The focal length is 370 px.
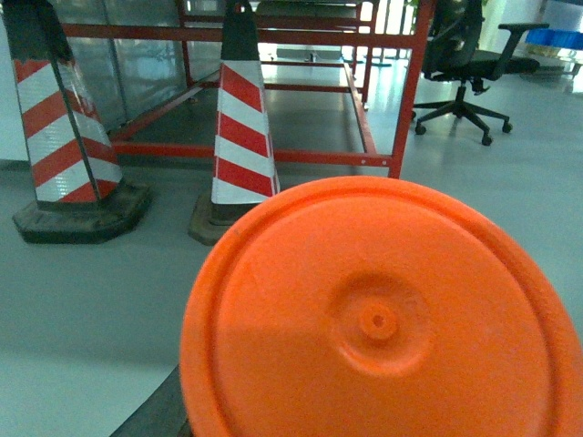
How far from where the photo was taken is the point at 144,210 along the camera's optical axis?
1.307 m

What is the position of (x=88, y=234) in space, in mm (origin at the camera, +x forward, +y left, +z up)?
(1114, 644, -21)

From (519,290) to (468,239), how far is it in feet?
0.046

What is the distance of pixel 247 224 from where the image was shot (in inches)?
3.11

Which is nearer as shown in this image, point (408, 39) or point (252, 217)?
point (252, 217)

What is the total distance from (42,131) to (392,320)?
1269mm

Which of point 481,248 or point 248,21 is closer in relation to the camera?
point 481,248

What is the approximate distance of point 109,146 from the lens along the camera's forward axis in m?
1.222

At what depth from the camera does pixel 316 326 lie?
0.079 meters

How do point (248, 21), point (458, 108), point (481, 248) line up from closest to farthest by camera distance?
point (481, 248)
point (248, 21)
point (458, 108)

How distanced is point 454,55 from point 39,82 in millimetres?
1946

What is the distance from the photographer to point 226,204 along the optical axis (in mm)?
1168

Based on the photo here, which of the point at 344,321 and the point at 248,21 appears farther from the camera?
the point at 248,21

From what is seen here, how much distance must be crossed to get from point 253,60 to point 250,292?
1.061 m

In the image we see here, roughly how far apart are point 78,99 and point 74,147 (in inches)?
5.51

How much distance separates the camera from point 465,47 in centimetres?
194.9

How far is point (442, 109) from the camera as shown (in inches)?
89.33

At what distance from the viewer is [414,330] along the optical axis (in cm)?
7.7

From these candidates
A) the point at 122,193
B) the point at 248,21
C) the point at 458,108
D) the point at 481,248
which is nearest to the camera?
the point at 481,248

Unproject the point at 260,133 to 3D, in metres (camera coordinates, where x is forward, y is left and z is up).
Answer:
(1.101, 0.120, 0.283)

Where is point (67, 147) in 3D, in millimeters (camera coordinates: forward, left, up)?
(1075, 684, 235)

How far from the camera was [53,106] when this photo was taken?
40.26 inches
